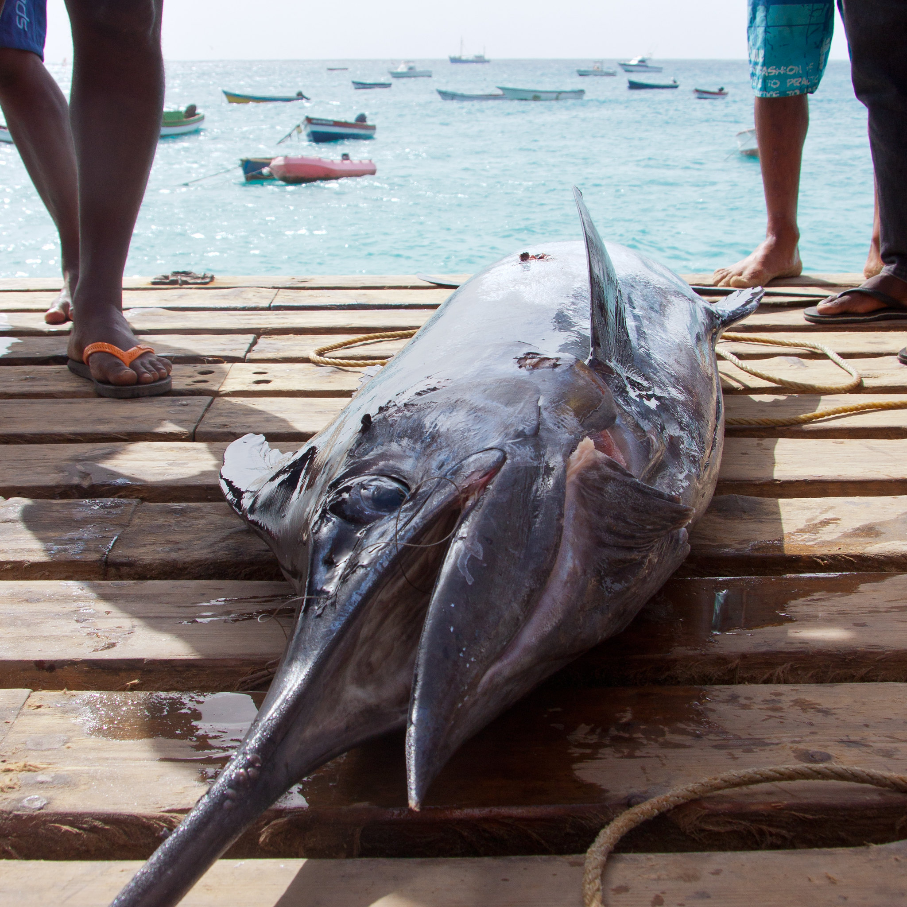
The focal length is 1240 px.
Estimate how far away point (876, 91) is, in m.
3.12
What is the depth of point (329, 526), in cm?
178.1
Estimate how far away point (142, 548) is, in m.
2.15
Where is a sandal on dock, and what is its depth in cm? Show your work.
Location: (126, 361)
Edges: (70, 359), (170, 389)
Size in pixels = sqrt((170 - 70)^2 + (389 - 359)^2) = 104 px
Actual size ≈ 23.0 cm
Distance from the camera = focal length * actual size / size in pixels = 1240 * 23.0 / 104 = 274.2 cm
